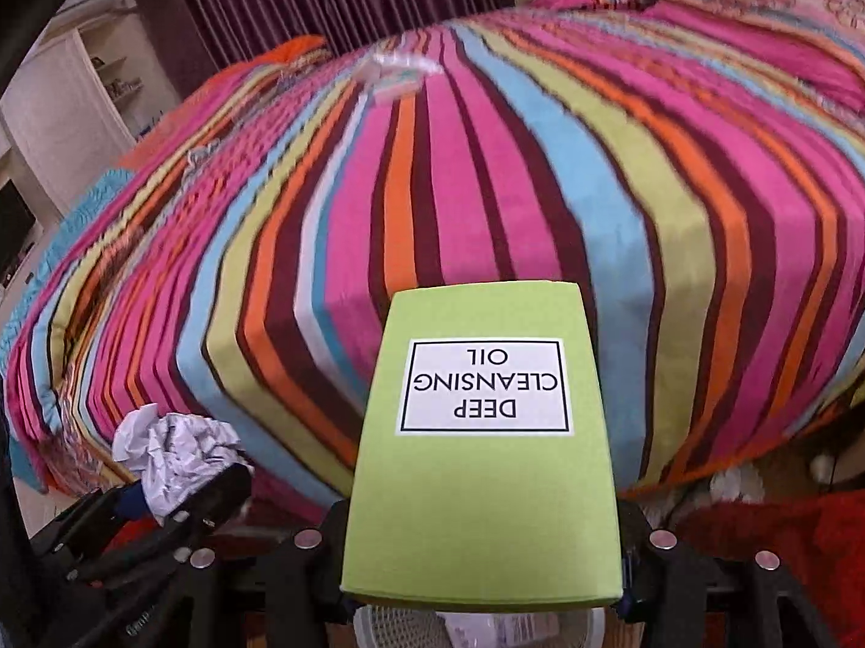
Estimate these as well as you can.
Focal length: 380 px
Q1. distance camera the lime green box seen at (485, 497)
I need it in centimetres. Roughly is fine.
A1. around 7 centimetres

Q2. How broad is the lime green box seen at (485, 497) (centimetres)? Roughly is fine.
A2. around 5 centimetres

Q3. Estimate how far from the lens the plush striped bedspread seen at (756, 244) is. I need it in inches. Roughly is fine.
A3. around 6 inches

